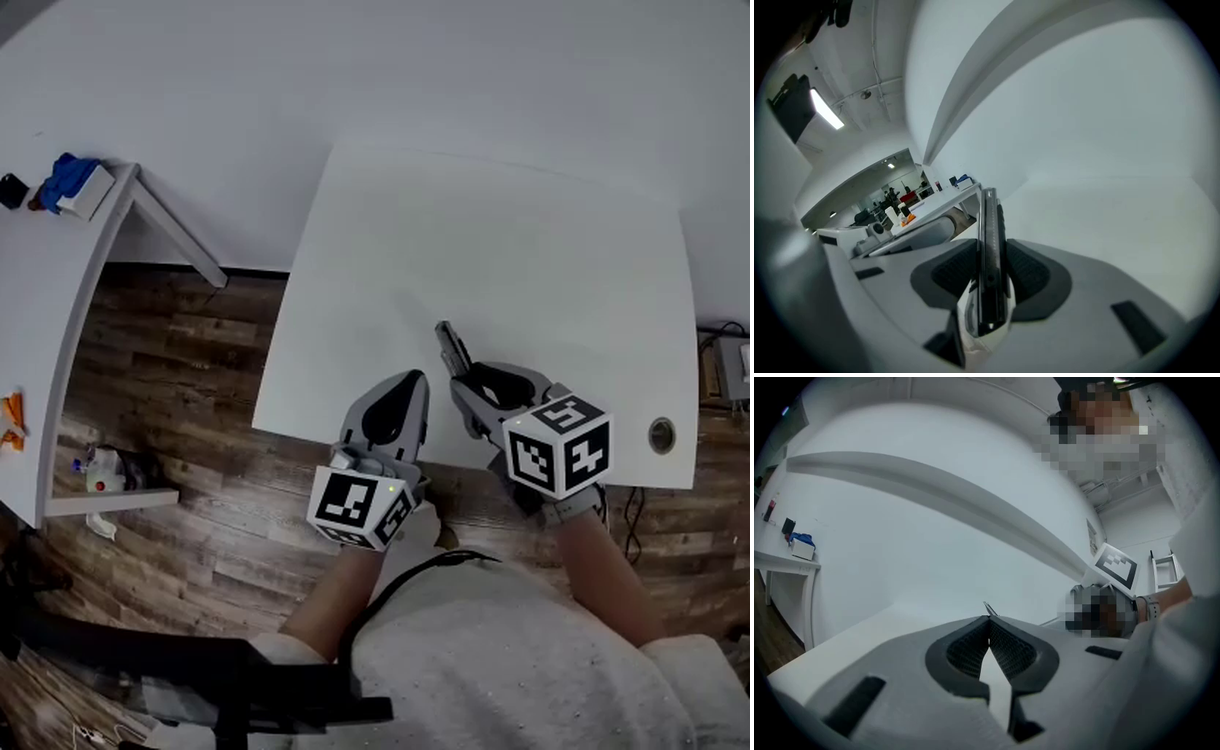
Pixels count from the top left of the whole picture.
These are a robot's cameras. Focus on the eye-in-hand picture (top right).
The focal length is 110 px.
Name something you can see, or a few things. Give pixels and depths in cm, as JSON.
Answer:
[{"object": "utility knife", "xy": [989, 263], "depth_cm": 9.3}]

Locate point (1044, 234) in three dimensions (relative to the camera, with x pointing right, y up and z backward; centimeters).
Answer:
(15.2, -13.2, -26.5)

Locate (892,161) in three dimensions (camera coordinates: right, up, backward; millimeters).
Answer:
(-5343, 1343, -4955)

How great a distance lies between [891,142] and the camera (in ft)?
8.737

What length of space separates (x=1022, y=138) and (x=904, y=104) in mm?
2924

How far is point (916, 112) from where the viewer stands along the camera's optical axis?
1282 mm

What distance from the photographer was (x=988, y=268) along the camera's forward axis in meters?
0.090

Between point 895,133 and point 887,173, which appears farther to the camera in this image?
point 887,173

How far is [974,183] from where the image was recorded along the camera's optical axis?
119.9 cm

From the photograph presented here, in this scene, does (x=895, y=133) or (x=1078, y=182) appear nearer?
(x=1078, y=182)

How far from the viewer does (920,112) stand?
3.643 feet

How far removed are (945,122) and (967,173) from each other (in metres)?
0.611

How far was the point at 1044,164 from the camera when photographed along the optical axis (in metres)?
0.515

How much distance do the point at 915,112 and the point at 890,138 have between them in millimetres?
2391

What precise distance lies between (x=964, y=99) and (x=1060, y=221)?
0.937 metres

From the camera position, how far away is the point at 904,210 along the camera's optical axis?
1.029 meters

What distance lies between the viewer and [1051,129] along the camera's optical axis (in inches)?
16.05

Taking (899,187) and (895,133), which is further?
(899,187)
